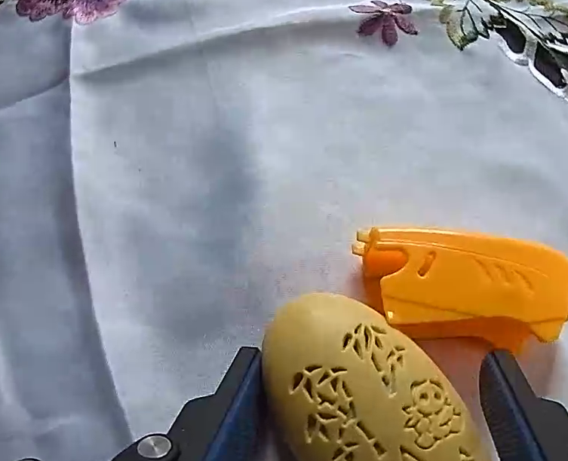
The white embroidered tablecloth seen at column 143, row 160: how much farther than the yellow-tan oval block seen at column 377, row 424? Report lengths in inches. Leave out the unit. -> 2.1
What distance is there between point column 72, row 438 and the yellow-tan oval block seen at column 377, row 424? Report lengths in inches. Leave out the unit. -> 3.3
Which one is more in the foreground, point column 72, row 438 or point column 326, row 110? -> point column 72, row 438
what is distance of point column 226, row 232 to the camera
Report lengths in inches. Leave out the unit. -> 5.5
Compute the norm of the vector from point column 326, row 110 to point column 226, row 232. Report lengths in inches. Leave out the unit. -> 2.3
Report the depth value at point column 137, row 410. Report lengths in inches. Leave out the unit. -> 4.6
